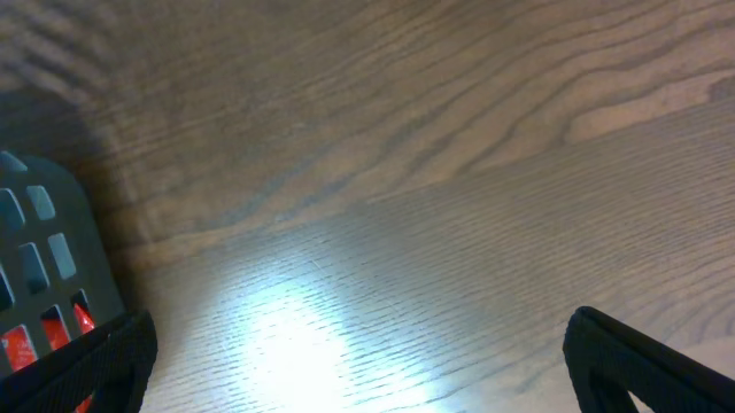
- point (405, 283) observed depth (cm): 27.4
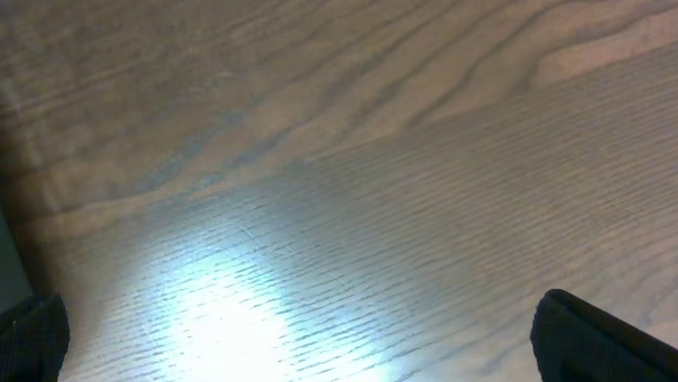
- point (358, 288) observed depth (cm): 28.2
